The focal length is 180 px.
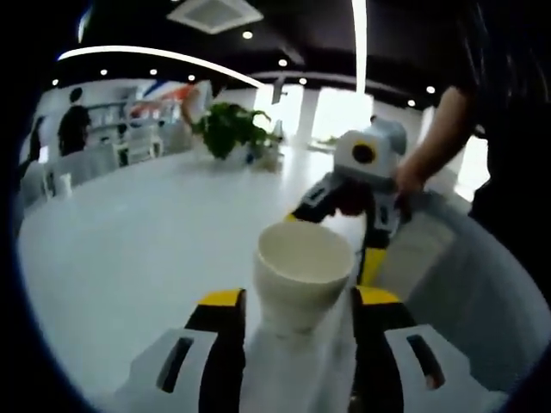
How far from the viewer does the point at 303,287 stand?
103 mm

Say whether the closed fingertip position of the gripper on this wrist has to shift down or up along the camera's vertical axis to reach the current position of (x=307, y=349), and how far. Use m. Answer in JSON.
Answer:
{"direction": "down", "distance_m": 0.094}

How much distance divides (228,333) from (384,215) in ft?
0.599

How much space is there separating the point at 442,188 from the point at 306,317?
2995 millimetres

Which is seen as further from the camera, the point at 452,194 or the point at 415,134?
the point at 415,134

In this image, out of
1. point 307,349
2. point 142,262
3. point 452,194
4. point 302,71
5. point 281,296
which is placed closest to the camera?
point 281,296

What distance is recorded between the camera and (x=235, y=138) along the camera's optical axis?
2.257 ft

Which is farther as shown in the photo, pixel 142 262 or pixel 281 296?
pixel 142 262

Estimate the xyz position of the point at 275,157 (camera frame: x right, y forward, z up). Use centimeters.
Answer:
(-8.8, 80.7, 24.6)

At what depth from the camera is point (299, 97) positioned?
15.628 ft

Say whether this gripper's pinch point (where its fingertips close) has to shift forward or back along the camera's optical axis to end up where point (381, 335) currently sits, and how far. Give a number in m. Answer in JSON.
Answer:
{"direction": "back", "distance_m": 0.066}

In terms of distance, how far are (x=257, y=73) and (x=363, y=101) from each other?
318.0cm

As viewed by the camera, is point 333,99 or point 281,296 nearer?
point 281,296

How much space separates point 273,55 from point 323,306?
4.929 metres

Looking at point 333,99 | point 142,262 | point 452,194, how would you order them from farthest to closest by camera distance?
point 333,99
point 452,194
point 142,262

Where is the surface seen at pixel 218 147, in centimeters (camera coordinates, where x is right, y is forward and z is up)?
(-32.6, 69.4, 27.2)

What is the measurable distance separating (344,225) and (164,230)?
39.5 centimetres

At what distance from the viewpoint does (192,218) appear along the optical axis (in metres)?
0.347

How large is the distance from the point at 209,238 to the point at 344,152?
0.858ft

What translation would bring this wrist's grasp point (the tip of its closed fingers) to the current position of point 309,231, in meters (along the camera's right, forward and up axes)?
(0.015, 0.033, 0.034)

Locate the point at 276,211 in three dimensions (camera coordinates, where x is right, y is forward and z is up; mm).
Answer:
(-45, 442, 2)

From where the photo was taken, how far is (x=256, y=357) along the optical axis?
136 mm

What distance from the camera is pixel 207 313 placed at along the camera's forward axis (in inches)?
2.86

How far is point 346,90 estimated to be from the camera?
4.385 metres

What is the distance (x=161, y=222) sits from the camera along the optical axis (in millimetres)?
311

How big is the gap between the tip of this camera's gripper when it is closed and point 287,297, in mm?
17

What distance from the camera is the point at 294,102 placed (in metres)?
4.848
